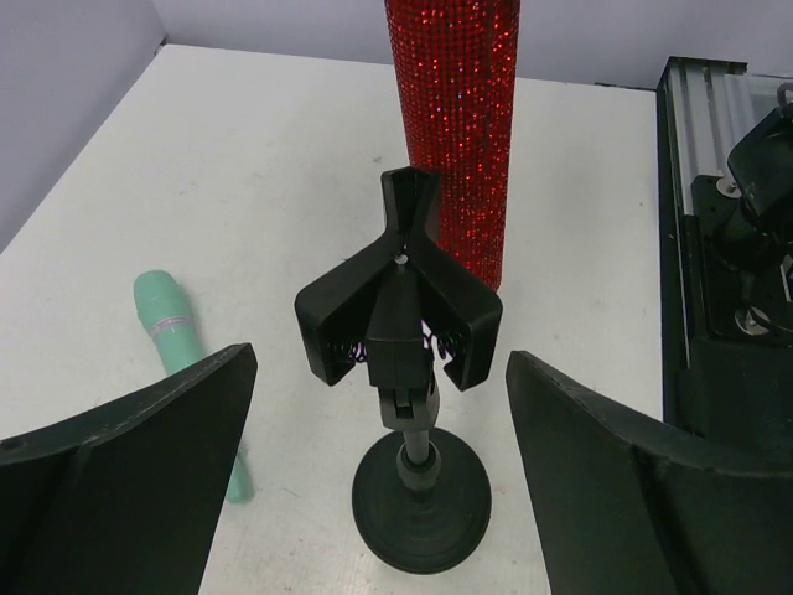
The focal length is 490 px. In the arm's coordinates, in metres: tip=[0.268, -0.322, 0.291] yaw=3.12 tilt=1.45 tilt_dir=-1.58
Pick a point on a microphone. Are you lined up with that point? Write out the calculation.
Microphone: at (161, 300)
Where the gripper would land if it went straight down: (377, 359)
Error right in the image ≈ -0.230 m
Error up in the image ≈ 0.170 m
Image right, in the arm's axes = (cos(yaw), sin(yaw)) = (cos(3.12), sin(3.12)) = (-1.000, 0.022)
Image up, in the arm's axes = (-sin(yaw), cos(yaw)) = (-0.022, -1.000)
Move = error right × image right + error up × image up = -0.230 × (-1.000, 0.022) + 0.170 × (-0.022, -1.000) = (0.226, -0.175) m
Target = tip + move = (0.268, -0.322) + (0.226, -0.175) = (0.494, -0.497) m
Distance to move = √(0.226² + (-0.175)²) = 0.286 m
Lined up (within 0.02 m)? 0.286 ≥ 0.02, so no
